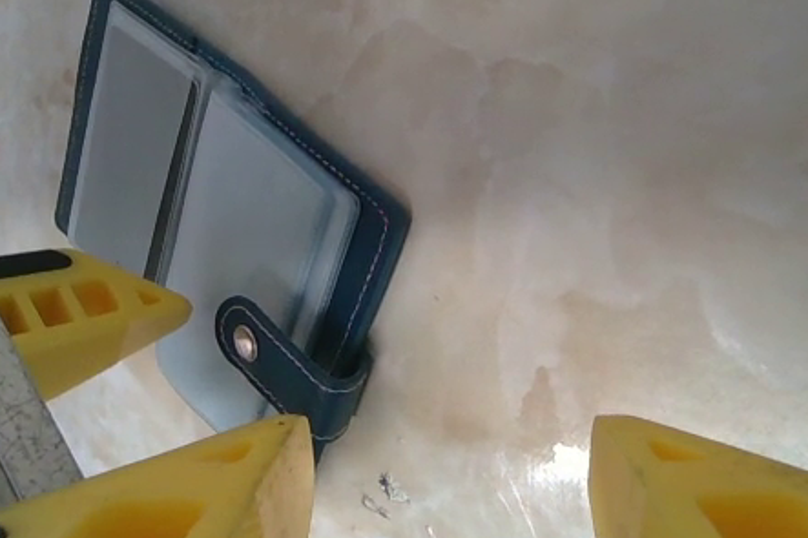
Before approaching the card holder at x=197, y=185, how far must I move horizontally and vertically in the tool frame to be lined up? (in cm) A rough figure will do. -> Left 8 cm, down 2 cm
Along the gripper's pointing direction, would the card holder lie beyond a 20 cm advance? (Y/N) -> N
